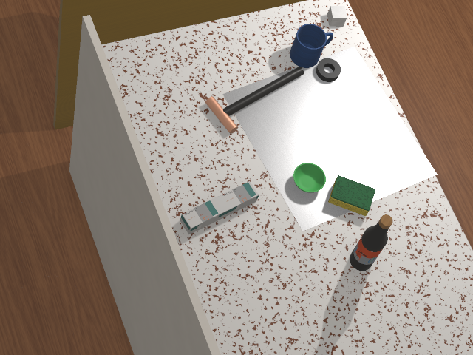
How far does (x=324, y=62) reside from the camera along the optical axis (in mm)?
3123

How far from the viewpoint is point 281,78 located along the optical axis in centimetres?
306.5

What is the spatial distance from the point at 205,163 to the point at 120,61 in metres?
0.373

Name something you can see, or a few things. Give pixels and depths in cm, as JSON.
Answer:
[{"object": "mug", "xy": [309, 45], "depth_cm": 316.0}, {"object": "bottle", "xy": [371, 244], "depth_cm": 273.5}]

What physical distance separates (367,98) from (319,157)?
0.808 feet

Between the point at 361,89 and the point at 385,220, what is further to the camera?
the point at 361,89

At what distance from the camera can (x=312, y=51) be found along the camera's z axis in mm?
3057

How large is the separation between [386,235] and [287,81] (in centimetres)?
57.4

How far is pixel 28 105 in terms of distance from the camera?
3735 millimetres

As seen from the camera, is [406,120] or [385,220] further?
[406,120]

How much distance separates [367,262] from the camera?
2.812 metres

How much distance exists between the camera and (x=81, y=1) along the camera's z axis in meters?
3.139

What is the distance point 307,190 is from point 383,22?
140.4 cm

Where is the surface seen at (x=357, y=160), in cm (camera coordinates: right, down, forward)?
(32.2, -4.4, 301.2)

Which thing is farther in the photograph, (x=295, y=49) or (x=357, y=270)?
(x=295, y=49)

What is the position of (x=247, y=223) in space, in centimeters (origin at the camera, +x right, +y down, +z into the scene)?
(2.9, 11.7, 286.8)

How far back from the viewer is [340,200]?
2906 mm

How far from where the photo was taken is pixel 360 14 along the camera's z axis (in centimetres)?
415.3
